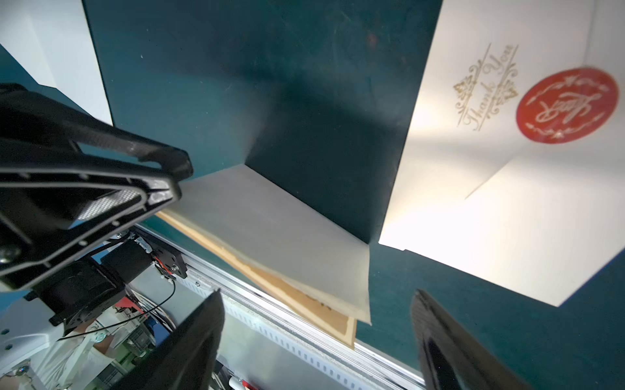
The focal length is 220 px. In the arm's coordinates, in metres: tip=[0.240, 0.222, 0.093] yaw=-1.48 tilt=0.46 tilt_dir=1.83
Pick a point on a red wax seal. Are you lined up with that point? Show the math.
Red wax seal: at (567, 106)
Going straight down, the gripper lands at: (366, 198)
Offset right in the image ≈ 0.079 m
Offset up in the image ≈ 0.071 m
Image right, in the arm's axes = (cos(yaw), sin(yaw)) = (cos(-1.48), sin(-1.48)) = (0.091, -0.996)
Image up, in the arm's axes = (-sin(yaw), cos(yaw)) = (0.996, 0.091)
Move = offset right × image right + offset up × image up = 0.079 × (0.091, -0.996) + 0.071 × (0.996, 0.091) = (0.078, -0.072) m
Goal = tip + move = (0.240, 0.222) + (0.078, -0.072) = (0.318, 0.150) m
Length of the move = √(0.078² + (-0.072)²) = 0.106 m
Lined up (within 0.02 m)? 0.106 ≥ 0.02, so no
